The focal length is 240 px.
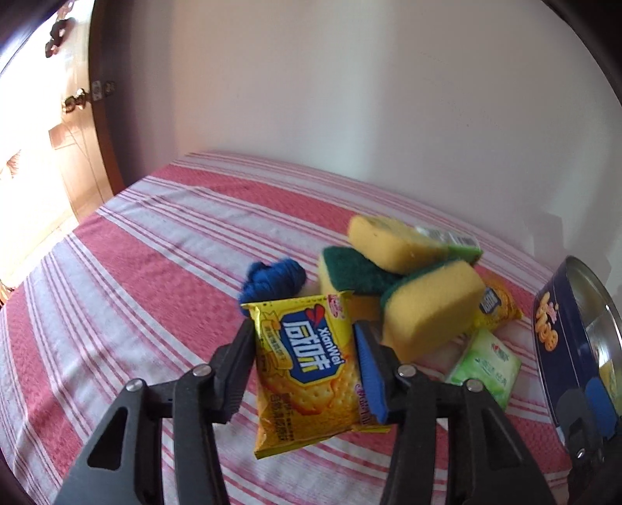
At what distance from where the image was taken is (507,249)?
245 mm

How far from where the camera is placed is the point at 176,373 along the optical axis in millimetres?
120

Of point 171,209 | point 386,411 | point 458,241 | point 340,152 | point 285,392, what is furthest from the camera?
point 340,152

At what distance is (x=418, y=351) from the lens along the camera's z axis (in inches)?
4.91

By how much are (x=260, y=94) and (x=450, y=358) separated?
406 mm

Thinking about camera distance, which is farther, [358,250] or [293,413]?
[358,250]

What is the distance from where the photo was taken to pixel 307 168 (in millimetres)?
344

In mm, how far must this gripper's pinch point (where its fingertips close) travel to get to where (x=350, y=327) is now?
32

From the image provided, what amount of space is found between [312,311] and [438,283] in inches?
2.81

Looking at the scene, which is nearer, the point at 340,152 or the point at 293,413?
the point at 293,413

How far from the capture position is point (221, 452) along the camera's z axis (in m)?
0.091

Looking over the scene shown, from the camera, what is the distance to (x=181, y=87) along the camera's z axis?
32.7 cm

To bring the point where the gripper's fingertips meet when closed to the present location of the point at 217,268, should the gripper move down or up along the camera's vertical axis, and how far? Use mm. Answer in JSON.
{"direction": "up", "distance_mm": 32}

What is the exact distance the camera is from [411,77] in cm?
20.1

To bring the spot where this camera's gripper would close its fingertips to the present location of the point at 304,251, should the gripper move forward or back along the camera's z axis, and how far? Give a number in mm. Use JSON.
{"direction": "forward", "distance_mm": 75}

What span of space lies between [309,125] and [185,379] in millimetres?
341

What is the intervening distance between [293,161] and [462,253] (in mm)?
289

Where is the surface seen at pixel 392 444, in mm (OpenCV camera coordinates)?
(50, 101, 99)

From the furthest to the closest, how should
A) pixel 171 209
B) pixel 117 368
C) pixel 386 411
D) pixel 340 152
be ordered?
1. pixel 340 152
2. pixel 171 209
3. pixel 117 368
4. pixel 386 411

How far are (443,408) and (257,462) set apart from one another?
0.094 m

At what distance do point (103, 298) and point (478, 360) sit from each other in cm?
28.3

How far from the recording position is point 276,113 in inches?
12.18

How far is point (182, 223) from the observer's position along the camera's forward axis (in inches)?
8.83

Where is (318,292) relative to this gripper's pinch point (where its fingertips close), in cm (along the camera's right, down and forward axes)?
(1.1, -1.4, 4.4)

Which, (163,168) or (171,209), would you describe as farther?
(163,168)

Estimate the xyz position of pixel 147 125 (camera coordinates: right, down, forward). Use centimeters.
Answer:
(-39.1, -34.8, 42.3)

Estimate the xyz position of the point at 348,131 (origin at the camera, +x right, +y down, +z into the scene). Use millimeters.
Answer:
(61, -184, 287)
